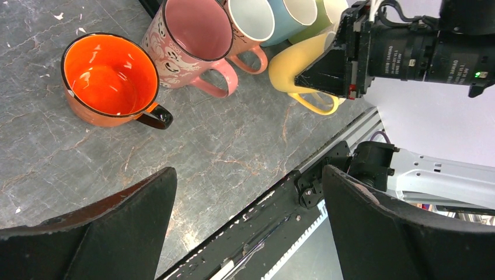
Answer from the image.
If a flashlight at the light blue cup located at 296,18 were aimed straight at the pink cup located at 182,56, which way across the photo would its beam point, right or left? left
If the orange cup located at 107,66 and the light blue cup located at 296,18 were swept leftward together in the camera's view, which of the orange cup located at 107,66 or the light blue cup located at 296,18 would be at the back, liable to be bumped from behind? the light blue cup
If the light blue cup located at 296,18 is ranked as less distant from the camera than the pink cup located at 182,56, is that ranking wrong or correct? wrong
